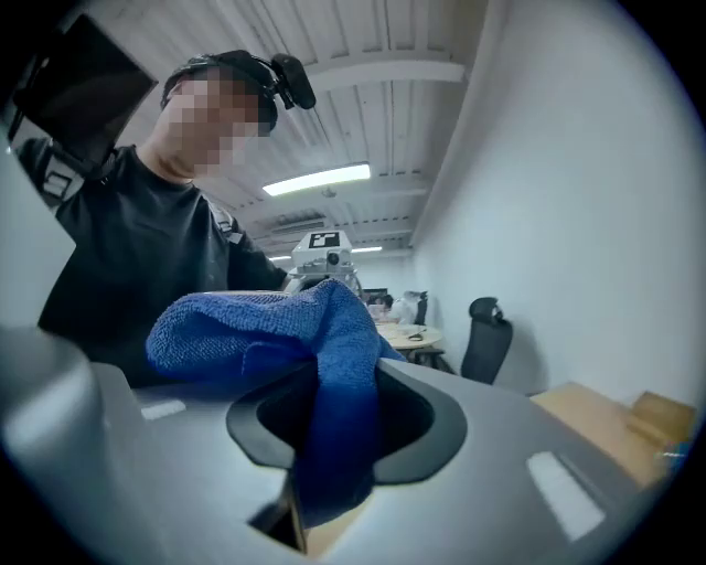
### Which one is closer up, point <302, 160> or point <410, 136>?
point <410, 136>

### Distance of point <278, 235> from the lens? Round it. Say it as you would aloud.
three hundred thirty centimetres

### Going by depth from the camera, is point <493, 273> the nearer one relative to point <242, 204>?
yes

